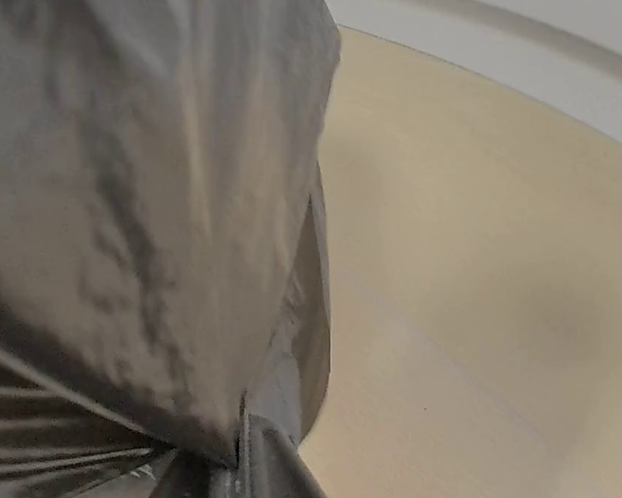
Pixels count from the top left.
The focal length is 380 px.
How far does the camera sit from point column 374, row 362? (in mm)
229mm
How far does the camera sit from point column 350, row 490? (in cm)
19cm
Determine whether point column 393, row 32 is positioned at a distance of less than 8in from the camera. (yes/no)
No
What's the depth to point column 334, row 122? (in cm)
35cm
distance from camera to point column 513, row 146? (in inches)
12in
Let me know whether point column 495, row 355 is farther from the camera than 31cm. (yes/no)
No
